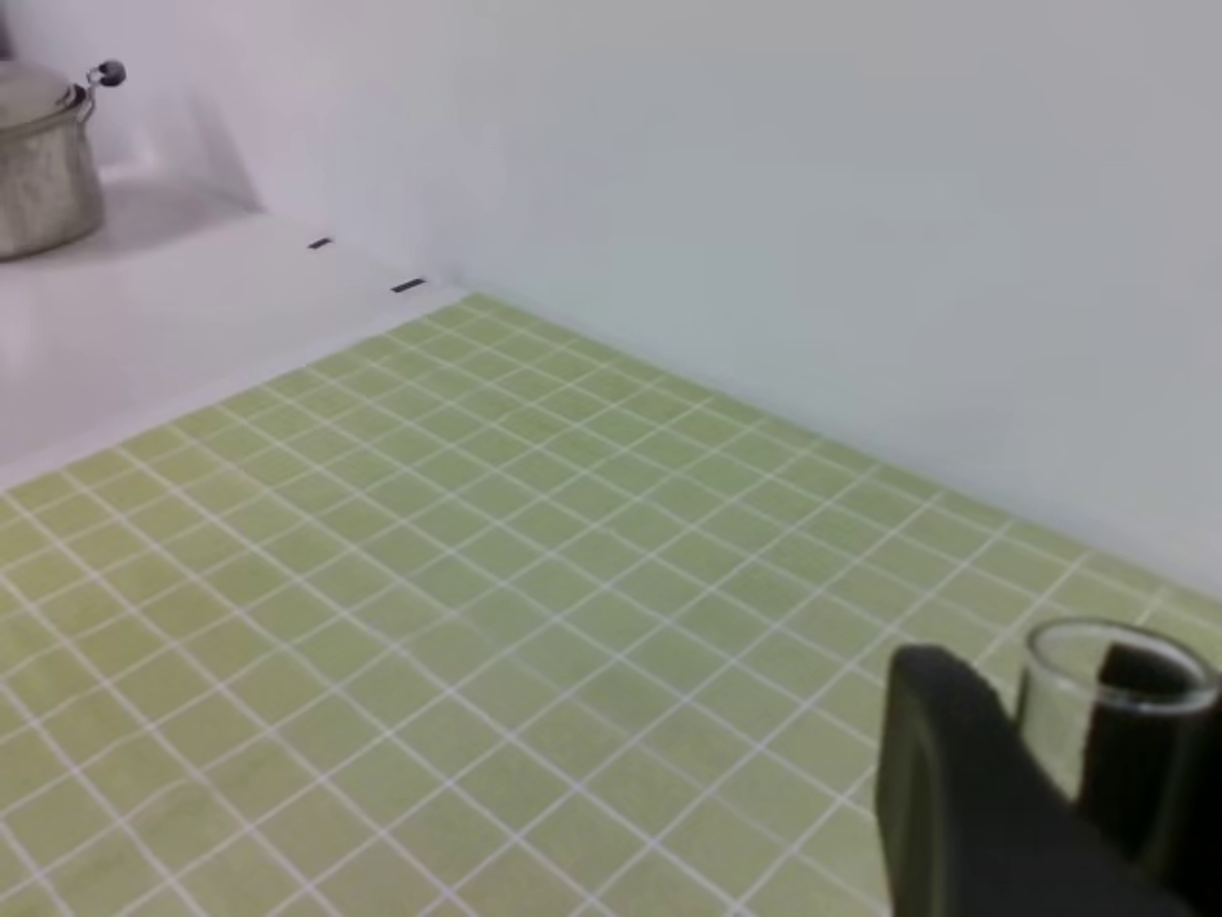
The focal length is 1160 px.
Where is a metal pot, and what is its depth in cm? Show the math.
Pixel: (39, 155)
Edges: (63, 77), (63, 245)
Size in pixels = 245 - 77 = 168 px
True size ≈ 16.9 cm
Distance = focal length · true size / size in pixels = 1160 · 16.9 / 168 = 116.7 cm
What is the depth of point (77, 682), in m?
0.61
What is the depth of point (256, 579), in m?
0.68
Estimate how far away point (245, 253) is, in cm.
112.5
